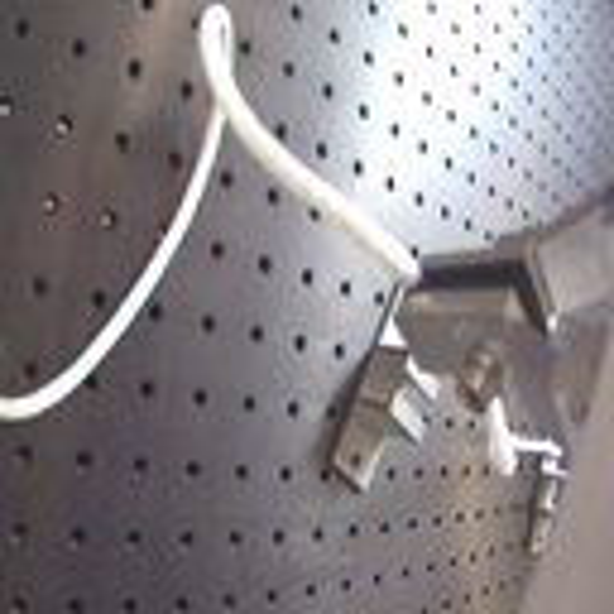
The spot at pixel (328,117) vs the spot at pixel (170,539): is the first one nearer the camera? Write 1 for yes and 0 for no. 0
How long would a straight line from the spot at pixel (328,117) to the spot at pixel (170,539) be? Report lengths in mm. about 180 millimeters
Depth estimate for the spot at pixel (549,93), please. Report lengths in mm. about 411 millimeters
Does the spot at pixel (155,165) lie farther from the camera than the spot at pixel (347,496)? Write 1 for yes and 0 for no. 0
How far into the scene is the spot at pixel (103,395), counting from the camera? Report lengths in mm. about 198 millimeters
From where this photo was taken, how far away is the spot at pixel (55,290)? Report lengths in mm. about 186 millimeters
